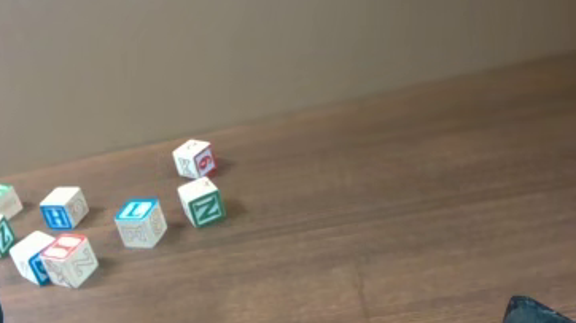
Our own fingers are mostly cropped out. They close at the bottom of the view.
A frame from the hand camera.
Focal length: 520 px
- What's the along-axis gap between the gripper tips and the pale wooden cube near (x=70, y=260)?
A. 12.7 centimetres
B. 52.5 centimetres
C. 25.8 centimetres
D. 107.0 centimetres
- C
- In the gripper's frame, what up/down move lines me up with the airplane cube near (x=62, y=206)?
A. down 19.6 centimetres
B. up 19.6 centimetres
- A
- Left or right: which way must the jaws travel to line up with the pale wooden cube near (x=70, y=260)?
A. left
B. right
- A
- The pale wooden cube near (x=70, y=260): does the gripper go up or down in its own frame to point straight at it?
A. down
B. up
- A
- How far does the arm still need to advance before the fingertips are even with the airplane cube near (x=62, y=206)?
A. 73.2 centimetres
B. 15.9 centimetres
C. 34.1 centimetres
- C
